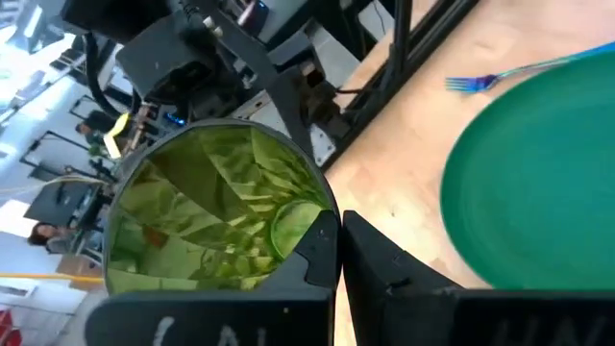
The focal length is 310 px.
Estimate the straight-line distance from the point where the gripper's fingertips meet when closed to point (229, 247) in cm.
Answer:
7.0

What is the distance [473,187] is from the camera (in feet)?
1.156

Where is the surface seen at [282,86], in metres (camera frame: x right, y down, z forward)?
(-0.020, -0.067, 0.231)

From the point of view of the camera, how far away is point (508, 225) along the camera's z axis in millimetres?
316

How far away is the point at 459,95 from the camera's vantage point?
1.484 ft

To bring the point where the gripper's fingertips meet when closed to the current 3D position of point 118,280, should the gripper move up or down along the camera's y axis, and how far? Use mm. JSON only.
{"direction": "down", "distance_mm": 22}

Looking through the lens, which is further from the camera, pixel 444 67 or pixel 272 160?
pixel 444 67

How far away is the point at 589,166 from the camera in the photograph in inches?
11.35

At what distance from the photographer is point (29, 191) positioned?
159.84 inches

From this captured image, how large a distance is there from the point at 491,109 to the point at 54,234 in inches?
204.11

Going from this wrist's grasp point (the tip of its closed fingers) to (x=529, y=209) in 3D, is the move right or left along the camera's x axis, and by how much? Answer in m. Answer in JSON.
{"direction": "right", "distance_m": 0.211}

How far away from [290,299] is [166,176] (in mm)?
120

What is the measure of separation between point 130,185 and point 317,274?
0.100 m

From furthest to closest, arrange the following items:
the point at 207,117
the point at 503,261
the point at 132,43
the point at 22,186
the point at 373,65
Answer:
the point at 22,186, the point at 373,65, the point at 503,261, the point at 207,117, the point at 132,43

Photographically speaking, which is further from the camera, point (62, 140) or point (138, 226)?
point (62, 140)

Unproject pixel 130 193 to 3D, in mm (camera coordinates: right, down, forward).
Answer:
(-74, 7, 128)

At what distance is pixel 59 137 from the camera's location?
14.713ft

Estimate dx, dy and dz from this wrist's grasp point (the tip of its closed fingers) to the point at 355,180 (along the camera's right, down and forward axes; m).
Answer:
(0.068, -0.012, 0.430)

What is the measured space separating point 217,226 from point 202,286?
2.9 centimetres

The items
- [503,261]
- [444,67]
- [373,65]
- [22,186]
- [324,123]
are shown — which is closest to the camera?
[503,261]

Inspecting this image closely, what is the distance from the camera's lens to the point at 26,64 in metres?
4.323

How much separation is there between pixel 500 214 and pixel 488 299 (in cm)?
34.4

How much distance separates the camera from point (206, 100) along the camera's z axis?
241mm

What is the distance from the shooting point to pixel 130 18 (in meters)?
0.219

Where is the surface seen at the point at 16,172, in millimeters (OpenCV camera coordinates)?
(-3979, -46, 4177)

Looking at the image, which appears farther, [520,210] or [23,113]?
[23,113]

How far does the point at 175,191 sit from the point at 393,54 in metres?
0.494
